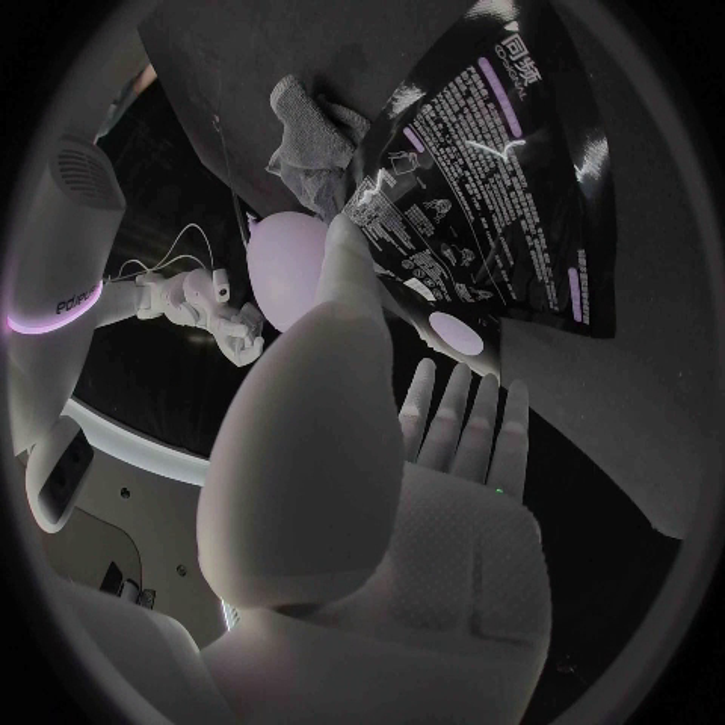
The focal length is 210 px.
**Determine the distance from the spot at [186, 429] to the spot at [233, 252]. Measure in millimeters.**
Looks like 1142 millimeters.

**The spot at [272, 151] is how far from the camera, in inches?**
Maybe 7.8 inches.

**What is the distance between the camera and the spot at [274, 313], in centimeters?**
Close to 28.2 centimeters.

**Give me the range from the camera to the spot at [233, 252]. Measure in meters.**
The camera is 1.034 meters from the spot at [233, 252].

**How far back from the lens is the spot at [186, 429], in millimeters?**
Approximately 1220 millimeters.

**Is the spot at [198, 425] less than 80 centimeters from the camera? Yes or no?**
no

